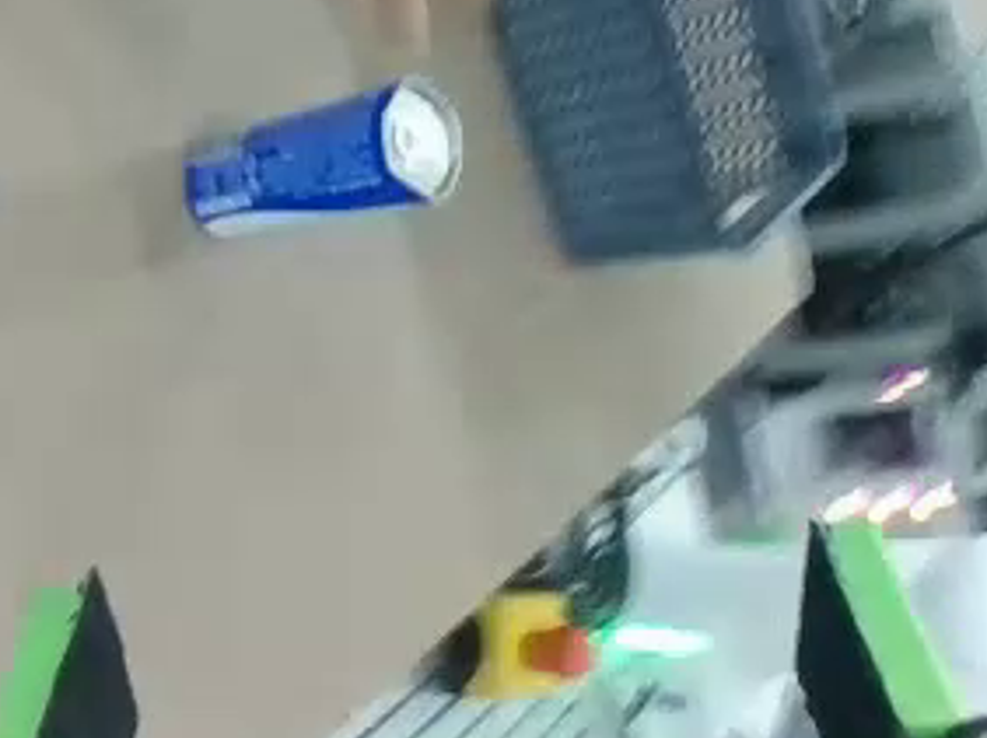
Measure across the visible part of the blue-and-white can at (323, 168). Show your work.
Real size ~ 4.7 cm
Endpoints: (315, 109), (330, 212)
Size in the image = sqrt((330 - 315)**2 + (212 - 109)**2) = 104 px
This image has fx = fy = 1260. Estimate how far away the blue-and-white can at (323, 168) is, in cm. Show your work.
Distance = focal length * real size / size in the image = 1260 * 4.7 / 104 = 56.9 cm
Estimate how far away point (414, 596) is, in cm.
68.5
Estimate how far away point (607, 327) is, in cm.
86.9
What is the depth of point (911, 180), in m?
2.805
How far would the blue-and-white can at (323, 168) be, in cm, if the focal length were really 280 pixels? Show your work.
Distance = focal length * real size / size in the image = 280 * 4.7 / 104 = 12.7 cm
